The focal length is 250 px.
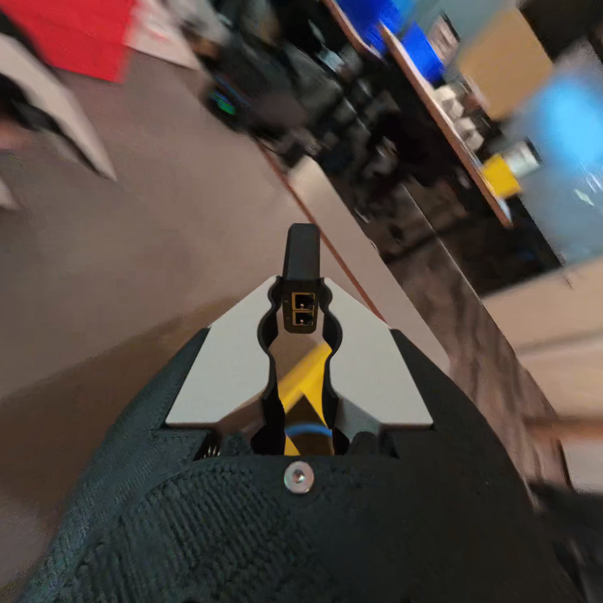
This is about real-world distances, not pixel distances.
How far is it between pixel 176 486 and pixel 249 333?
5.1 cm

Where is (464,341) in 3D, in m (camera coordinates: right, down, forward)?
(1.735, 0.423, 2.691)

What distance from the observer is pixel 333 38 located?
1410 mm

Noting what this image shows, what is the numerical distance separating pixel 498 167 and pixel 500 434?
7.433ft

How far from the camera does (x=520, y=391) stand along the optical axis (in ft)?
10.42

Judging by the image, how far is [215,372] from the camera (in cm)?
7.7

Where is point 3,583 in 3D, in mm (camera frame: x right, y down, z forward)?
(-183, 173, 155)

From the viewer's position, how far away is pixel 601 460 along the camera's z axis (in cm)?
288.3

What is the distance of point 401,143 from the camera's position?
63.88 inches

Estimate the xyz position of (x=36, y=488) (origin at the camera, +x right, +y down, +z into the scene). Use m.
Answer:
(-0.185, 0.131, 0.177)

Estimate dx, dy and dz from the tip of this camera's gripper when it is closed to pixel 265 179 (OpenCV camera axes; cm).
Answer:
(-6.7, -21.8, 32.6)

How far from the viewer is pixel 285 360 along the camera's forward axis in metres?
0.35

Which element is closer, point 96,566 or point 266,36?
point 96,566

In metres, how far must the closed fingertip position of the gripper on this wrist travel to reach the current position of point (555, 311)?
4.48

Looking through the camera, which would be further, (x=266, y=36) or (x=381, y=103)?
(x=266, y=36)

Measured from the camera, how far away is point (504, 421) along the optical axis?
8.171 ft

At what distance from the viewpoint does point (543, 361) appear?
3.52 metres

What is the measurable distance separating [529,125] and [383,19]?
93.13 inches

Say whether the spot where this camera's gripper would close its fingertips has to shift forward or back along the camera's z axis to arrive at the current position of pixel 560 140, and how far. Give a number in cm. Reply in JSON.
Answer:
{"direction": "forward", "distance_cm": 243.0}

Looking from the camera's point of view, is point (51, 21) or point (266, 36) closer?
point (51, 21)

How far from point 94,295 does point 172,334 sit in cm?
7.8

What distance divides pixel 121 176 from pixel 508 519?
0.41 meters

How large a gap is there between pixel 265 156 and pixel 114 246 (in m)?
0.36

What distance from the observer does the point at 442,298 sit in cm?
278.7

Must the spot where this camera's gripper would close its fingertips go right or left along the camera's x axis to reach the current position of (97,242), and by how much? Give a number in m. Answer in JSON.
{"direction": "left", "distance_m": 0.211}

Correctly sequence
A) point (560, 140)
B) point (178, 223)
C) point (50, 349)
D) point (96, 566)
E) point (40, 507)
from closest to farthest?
point (96, 566) → point (40, 507) → point (50, 349) → point (178, 223) → point (560, 140)

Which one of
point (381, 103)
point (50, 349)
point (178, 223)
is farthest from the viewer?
point (381, 103)
